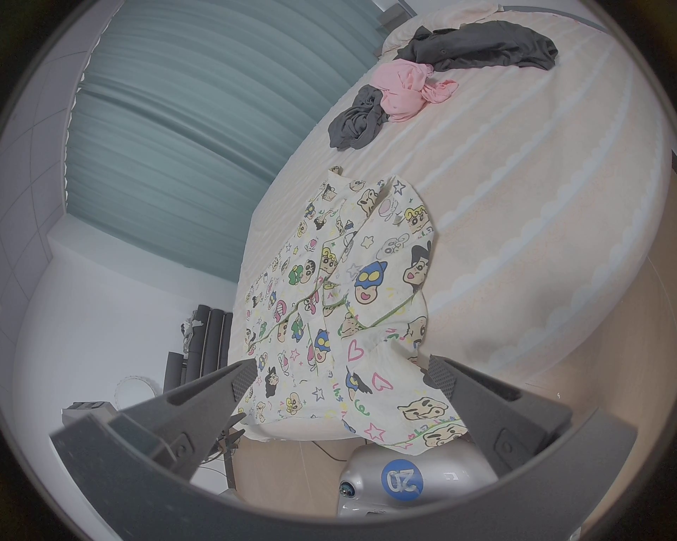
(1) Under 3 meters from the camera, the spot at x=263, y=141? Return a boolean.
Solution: true
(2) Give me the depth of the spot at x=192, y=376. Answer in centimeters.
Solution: Roughly 136.9 centimeters.
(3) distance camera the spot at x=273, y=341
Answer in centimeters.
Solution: The camera is 38.9 centimeters from the spot at x=273, y=341.
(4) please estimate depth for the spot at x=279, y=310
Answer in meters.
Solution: Estimated at 0.406 meters.
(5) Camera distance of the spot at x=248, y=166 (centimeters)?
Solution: About 138.7 centimeters from the camera.
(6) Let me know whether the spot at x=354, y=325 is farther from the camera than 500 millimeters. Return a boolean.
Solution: false
